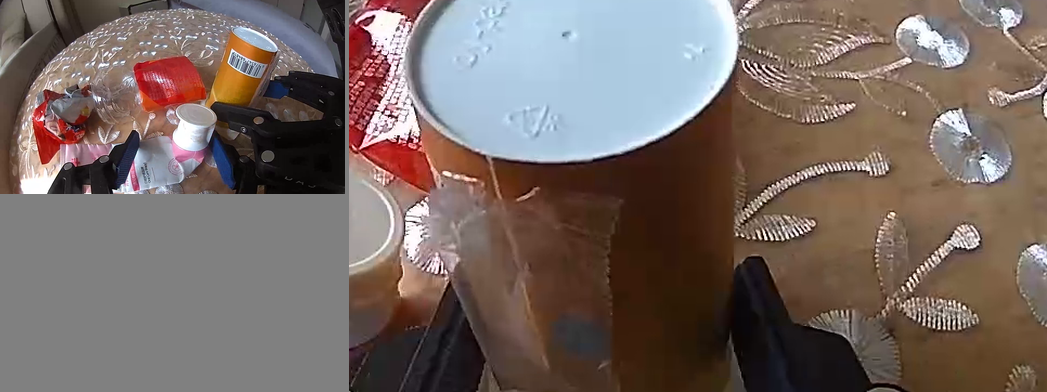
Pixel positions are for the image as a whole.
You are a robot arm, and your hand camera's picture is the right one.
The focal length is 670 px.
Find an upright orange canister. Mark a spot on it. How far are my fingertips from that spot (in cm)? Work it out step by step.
Where the fingertips would meet: at (615, 302), depth ≈ 12.9 cm
Upright orange canister: at (602, 189), depth ≈ 6.7 cm
Forward = object depth − fingertip depth = 6.7 − 12.9 = -6.2 cm
Right of the fingertips ≈ -0.2 cm
Down from the fingertips ≈ -2.9 cm
Total distance = √(forward² + right² + down²) = √((-6.2)² + (-0.2)² + (-2.9)²) = 6.8 cm
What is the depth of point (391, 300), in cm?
12.3
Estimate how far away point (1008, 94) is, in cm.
17.2
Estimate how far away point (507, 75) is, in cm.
7.2
